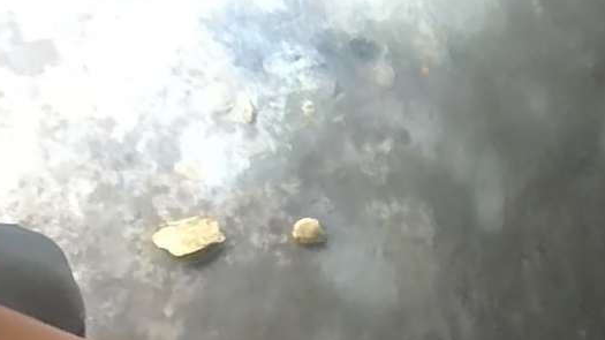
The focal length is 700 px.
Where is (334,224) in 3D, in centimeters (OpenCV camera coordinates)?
(3.3, 5.6, 72.6)

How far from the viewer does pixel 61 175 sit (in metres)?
0.759

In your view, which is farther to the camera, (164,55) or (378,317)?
(164,55)

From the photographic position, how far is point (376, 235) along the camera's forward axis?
72.1 centimetres

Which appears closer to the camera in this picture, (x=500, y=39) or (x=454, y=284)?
(x=454, y=284)

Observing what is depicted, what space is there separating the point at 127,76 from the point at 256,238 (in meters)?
0.239

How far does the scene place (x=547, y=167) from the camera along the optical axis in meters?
0.751

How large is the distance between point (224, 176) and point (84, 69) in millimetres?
203

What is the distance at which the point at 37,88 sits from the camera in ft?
2.539

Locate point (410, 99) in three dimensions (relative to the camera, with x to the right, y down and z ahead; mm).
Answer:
(121, -79, 787)

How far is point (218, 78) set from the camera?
78.4 centimetres

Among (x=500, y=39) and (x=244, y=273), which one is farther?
(x=500, y=39)

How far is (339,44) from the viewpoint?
2.603ft

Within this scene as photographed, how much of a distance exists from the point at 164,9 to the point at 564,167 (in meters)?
0.498

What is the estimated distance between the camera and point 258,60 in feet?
2.537

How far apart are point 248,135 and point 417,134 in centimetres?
18.4

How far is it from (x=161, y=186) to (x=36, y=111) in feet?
0.554

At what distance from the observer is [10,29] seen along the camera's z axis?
0.824 metres

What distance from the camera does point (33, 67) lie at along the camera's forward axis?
31.47 inches

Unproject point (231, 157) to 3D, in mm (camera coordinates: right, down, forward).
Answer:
(-76, -14, 755)

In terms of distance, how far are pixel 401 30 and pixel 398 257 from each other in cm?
26.8
